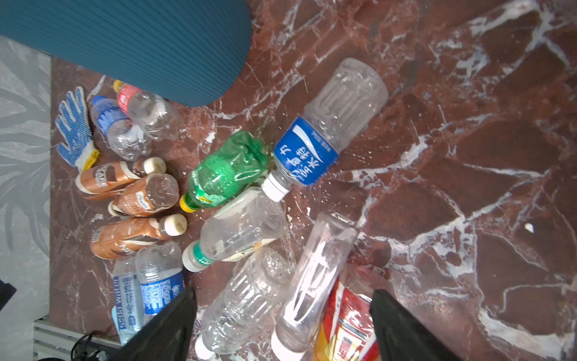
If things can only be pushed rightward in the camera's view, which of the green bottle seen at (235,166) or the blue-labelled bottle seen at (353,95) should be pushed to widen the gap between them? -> the blue-labelled bottle
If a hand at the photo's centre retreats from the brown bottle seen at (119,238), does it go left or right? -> right
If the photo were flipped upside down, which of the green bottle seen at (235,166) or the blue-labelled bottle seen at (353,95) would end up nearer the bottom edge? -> the blue-labelled bottle
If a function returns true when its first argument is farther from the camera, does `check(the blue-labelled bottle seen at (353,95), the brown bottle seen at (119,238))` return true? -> no
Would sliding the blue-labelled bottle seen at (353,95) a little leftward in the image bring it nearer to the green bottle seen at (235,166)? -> yes
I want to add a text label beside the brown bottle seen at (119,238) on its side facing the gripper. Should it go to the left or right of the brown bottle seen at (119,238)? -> right
